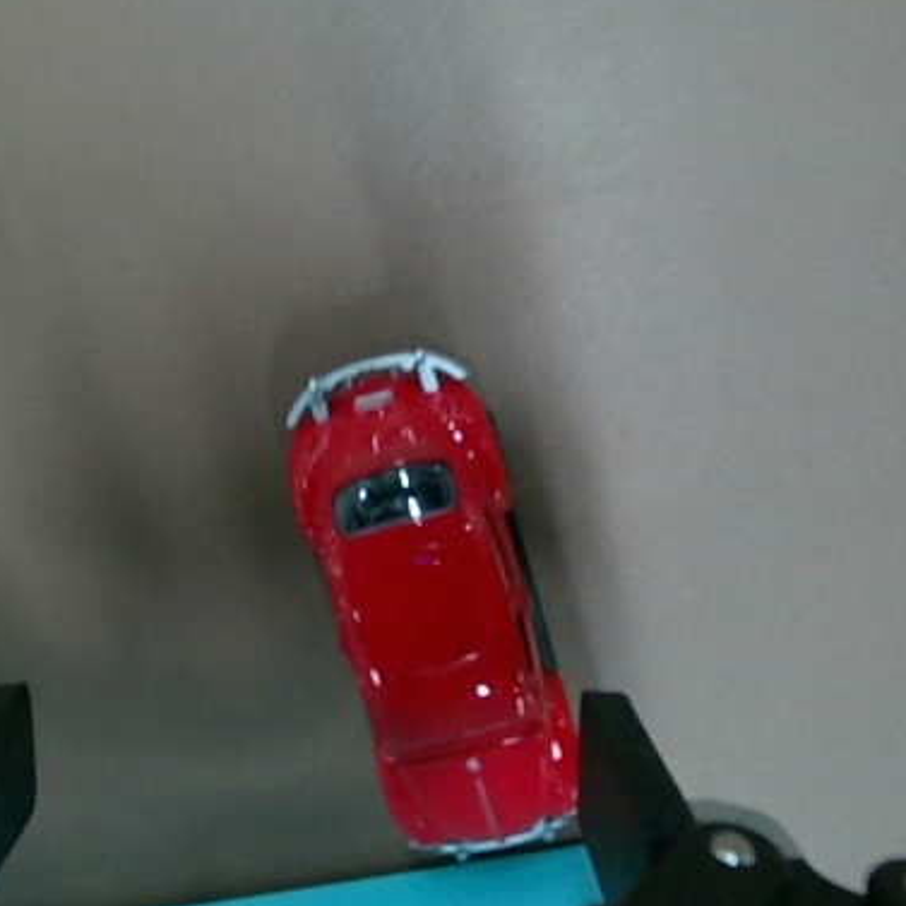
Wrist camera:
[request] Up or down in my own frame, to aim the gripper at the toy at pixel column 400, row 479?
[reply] up
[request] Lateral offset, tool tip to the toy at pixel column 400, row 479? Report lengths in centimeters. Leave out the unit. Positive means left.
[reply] -1.5
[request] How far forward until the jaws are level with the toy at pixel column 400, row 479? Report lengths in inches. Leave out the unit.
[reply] 0.6
